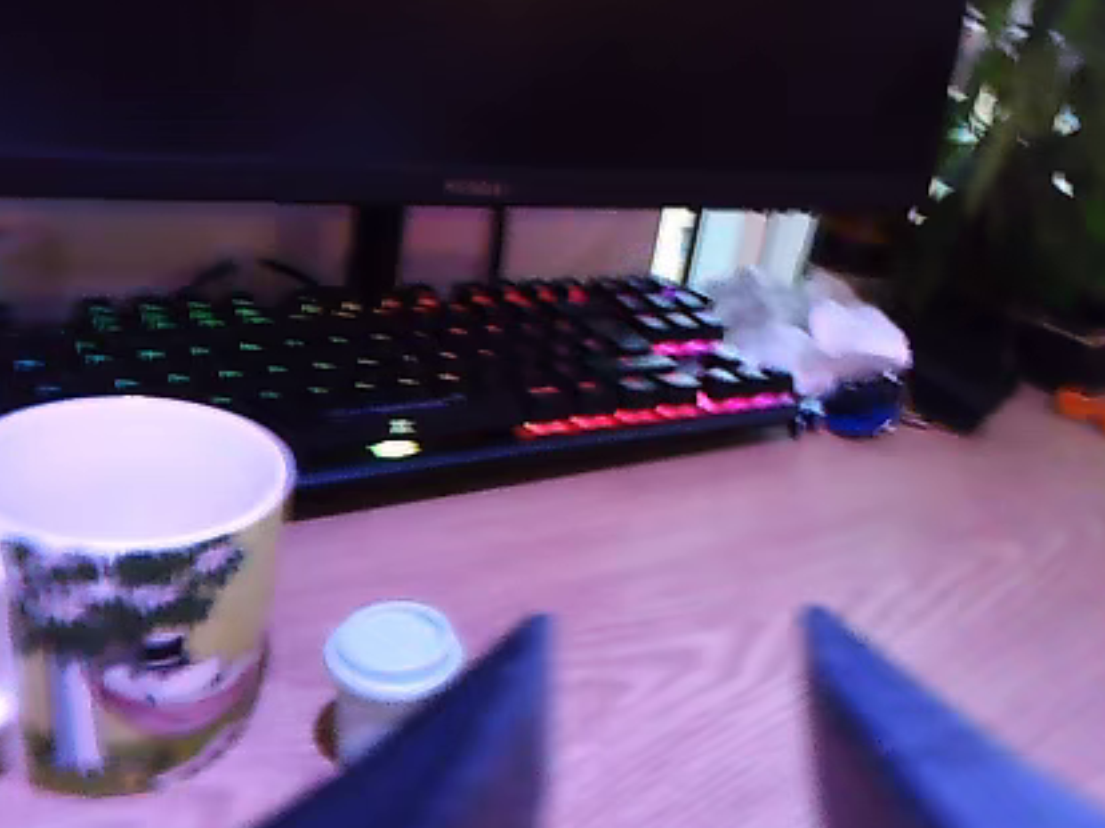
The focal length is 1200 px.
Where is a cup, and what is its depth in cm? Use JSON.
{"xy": [116, 519], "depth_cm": 35.5}
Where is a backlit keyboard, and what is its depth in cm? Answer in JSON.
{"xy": [412, 383], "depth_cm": 49.3}
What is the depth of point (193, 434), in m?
0.35
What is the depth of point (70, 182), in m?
0.42
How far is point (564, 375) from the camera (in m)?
0.53
